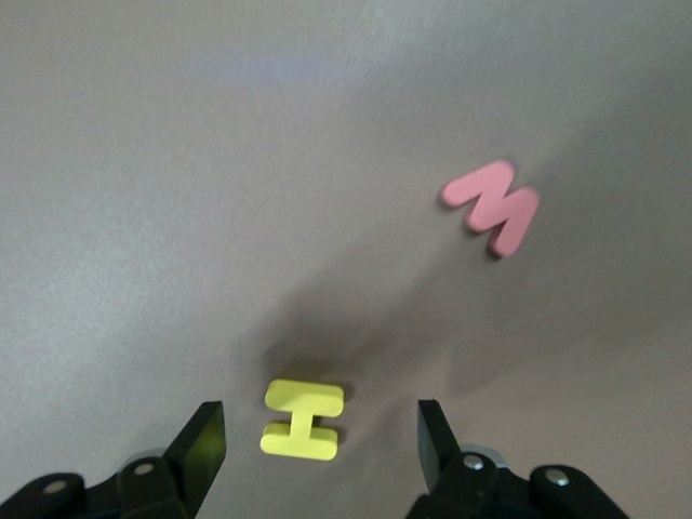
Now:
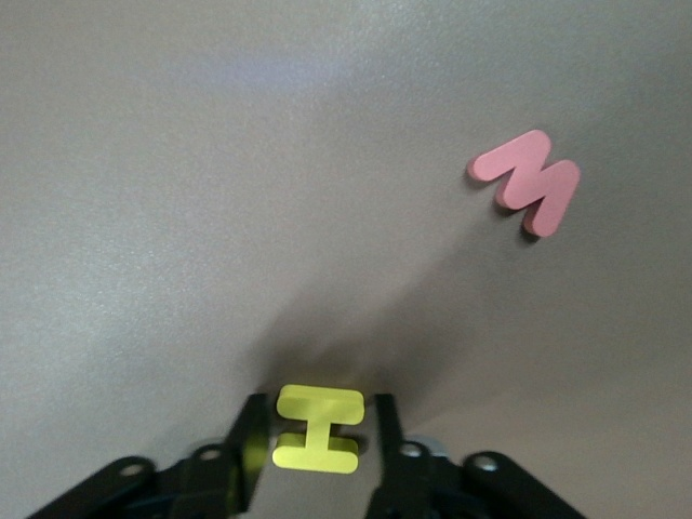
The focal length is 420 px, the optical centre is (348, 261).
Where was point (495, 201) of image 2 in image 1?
[464, 223]
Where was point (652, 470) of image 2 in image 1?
[600, 464]
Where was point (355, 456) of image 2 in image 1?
[334, 445]
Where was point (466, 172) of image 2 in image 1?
[438, 196]
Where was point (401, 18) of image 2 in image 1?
[385, 58]
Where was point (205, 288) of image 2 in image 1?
[204, 291]
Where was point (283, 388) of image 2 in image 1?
[272, 383]
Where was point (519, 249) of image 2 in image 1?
[485, 265]
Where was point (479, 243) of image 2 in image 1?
[450, 259]
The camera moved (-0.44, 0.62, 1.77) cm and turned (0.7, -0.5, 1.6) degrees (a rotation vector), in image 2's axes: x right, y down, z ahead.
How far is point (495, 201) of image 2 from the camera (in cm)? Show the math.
Match in image 1: (464, 223)
Lens distortion: small
With the camera's turn undone = (464, 223) rotated by (-0.7, 0.5, -1.6) degrees = (467, 225)
Parallax in x = 467 − 495 = -28 px
Pixels from centre = 467 − 348 = 119 px
Depth = (focal length × move right − pixels from centre × move ahead) / parallax = (420 × (-0.44) − 119 × 1.77) / (-28) = (-184.8 − 210.63) / (-28) = -395.43 / (-28) = 14.1 cm
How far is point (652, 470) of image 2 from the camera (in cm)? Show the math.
Match in image 1: (600, 464)
Lens distortion: small
With the camera's turn undone = (600, 464) rotated by (-0.7, 0.5, -1.6) degrees = (612, 464)
Parallax in x = 612 − 652 = -40 px
Pixels from centre = 612 − 348 = 264 px
Depth = (focal length × move right − pixels from centre × move ahead) / parallax = (420 × (-0.44) − 264 × 1.77) / (-40) = (-184.8 − 467.28) / (-40) = -652.08 / (-40) = 16.3 cm
